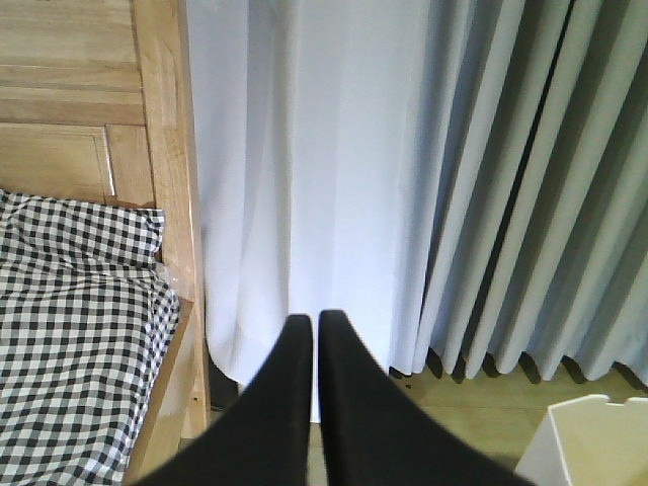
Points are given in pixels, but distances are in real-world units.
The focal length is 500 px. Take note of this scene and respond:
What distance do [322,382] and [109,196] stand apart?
847 millimetres

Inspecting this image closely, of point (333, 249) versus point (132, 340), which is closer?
point (132, 340)

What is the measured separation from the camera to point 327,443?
0.289ft

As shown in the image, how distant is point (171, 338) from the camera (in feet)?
2.775

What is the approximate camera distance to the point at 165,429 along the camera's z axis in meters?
0.789

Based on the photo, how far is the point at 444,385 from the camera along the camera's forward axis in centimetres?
136.8

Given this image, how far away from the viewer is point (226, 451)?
66 millimetres

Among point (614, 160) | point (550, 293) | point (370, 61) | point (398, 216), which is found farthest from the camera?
point (550, 293)

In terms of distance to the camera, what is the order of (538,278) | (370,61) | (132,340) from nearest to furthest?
1. (132,340)
2. (370,61)
3. (538,278)

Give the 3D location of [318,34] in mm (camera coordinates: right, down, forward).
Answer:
(8, -307, 828)

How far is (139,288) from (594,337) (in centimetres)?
117.3

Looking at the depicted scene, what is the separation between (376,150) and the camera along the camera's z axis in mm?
933

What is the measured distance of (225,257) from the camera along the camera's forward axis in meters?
1.014

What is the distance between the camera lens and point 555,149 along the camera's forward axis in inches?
43.68

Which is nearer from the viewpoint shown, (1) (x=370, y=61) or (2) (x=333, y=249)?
(1) (x=370, y=61)

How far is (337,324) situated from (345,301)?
37.59 inches

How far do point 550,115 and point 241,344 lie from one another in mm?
769

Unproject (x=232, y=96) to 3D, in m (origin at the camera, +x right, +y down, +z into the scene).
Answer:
(-0.148, -0.230, 0.922)

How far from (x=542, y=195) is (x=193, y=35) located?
82.6 centimetres

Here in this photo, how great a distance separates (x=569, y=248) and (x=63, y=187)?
1.118 m

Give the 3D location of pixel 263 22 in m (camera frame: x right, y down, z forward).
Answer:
(-0.085, -0.340, 0.860)

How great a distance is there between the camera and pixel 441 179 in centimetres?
108.6

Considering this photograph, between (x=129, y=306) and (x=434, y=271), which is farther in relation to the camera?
(x=434, y=271)
